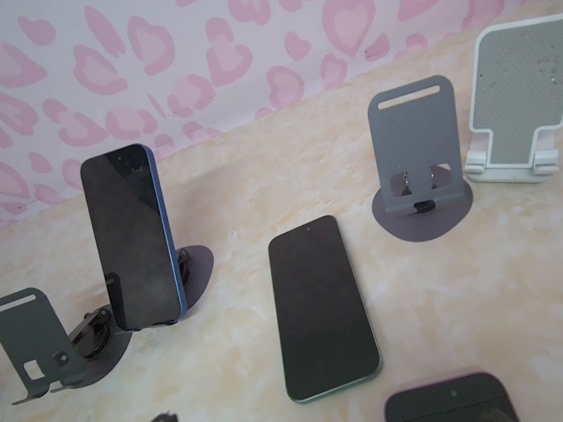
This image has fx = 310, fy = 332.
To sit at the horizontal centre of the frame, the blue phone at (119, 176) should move right.
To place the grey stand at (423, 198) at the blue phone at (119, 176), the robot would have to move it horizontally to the left in the image.
